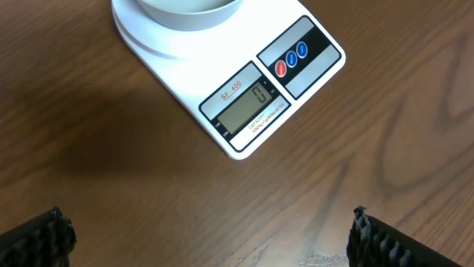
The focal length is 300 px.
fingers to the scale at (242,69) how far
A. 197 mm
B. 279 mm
A
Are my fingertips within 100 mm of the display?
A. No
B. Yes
A
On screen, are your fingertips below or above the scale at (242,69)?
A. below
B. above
A
